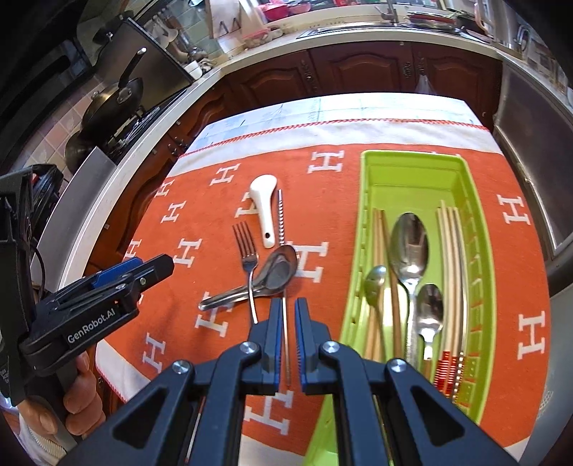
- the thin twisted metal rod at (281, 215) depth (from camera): 258 mm
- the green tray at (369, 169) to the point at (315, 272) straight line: 125 mm
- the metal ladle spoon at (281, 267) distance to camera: 204 mm
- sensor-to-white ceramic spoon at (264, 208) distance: 261 mm
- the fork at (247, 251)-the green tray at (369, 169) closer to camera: the green tray
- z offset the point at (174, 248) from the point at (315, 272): 92 mm
